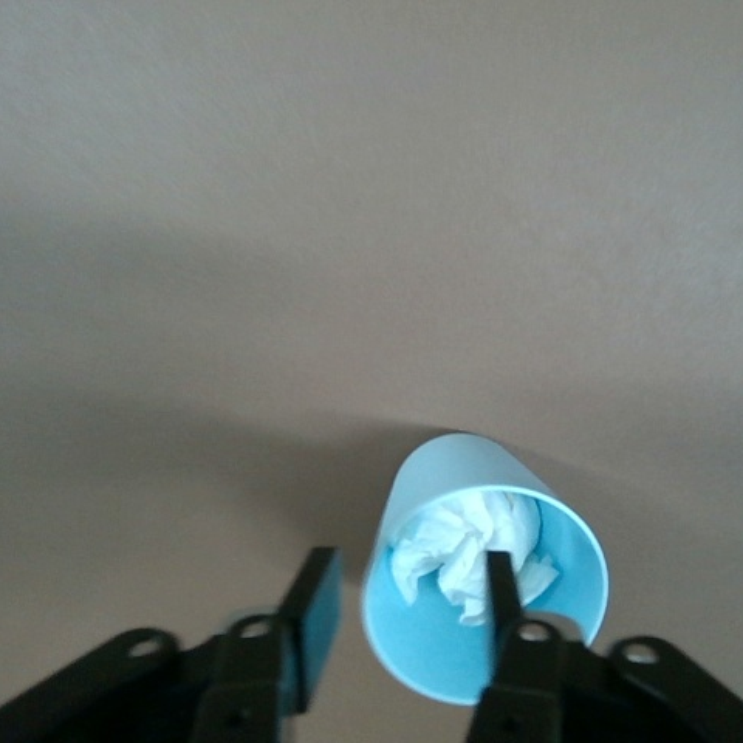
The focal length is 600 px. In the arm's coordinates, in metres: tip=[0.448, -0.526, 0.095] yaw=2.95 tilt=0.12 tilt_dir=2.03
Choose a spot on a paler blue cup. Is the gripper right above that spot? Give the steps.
Paler blue cup: at (437, 657)
Where the gripper would land: (408, 532)
Offset right in the picture ≈ 0.008 m
Offset up in the picture ≈ -0.031 m
Picture right, in the arm's axes = (cos(yaw), sin(yaw)) = (cos(2.95), sin(2.95)) = (-0.982, 0.190)
Picture up, in the arm's axes = (-sin(yaw), cos(yaw)) = (-0.190, -0.982)
Move = offset right × picture right + offset up × picture up = 0.008 × (-0.982, 0.190) + (-0.031) × (-0.190, -0.982) = (-0.002, 0.032) m
Target = tip + move = (0.448, -0.526) + (-0.002, 0.032) = (0.446, -0.494) m
Length of the move = √((-0.002)² + 0.032²) = 0.032 m
Lined up (within 0.02 m)? 0.032 ≥ 0.02, so no
